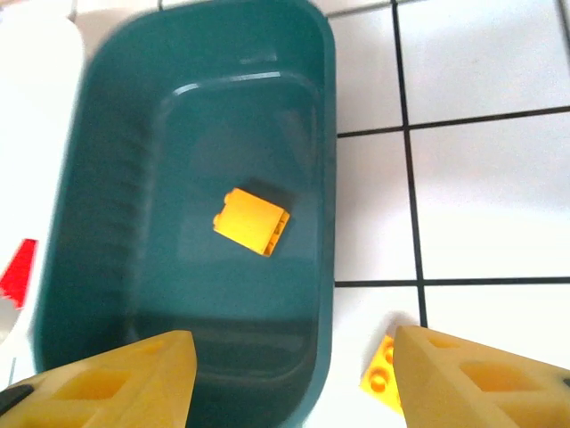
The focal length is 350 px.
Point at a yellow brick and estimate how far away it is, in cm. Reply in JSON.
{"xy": [252, 221], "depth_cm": 22.3}
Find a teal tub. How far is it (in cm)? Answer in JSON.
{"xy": [116, 178], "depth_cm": 24.5}
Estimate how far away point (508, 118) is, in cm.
21.5
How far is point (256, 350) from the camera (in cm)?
21.9
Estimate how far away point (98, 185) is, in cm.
23.0
